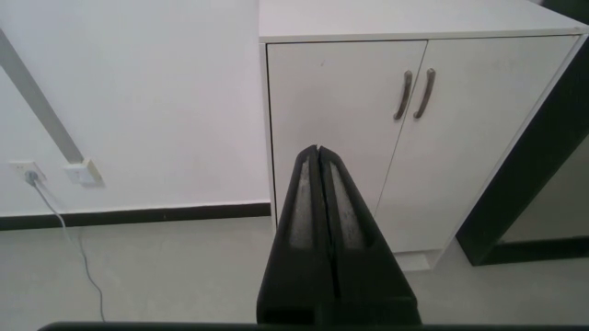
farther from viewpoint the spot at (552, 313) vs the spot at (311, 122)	the spot at (552, 313)
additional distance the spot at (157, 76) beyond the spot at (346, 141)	0.184 metres
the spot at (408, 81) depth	0.523 metres
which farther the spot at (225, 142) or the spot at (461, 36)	the spot at (225, 142)
